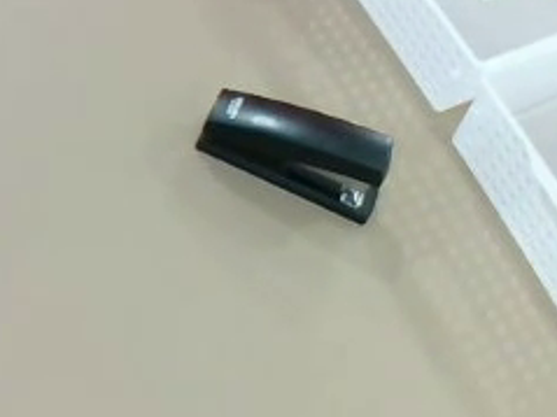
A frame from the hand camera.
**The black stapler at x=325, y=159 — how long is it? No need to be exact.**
Roughly 11 cm

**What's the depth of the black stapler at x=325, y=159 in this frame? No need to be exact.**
Roughly 50 cm

